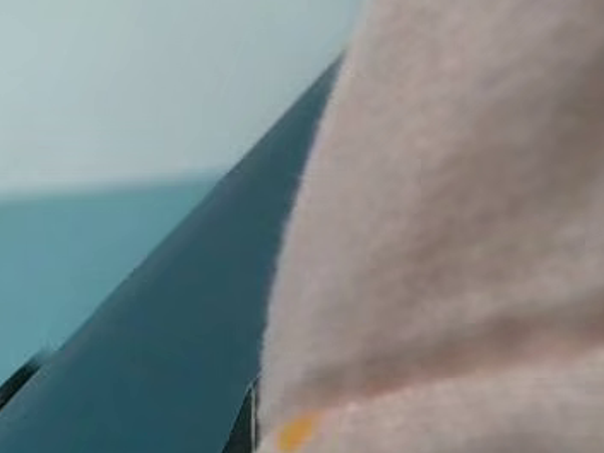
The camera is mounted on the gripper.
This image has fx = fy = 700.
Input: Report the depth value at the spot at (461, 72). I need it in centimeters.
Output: The spot at (461, 72) is at a depth of 5.1 cm.
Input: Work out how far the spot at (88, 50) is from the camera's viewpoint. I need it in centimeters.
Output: The z-distance from the camera to the spot at (88, 50) is 83.1 cm.
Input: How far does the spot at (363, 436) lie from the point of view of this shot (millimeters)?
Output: The spot at (363, 436) lies at roughly 58 mm from the camera.
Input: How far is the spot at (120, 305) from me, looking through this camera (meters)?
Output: The range from the camera to the spot at (120, 305) is 0.733 m.
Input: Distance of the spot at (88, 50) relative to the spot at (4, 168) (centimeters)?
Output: Between the spot at (4, 168) and the spot at (88, 50), the distance is 17.6 cm.
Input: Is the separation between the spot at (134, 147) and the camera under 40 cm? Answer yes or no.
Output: no
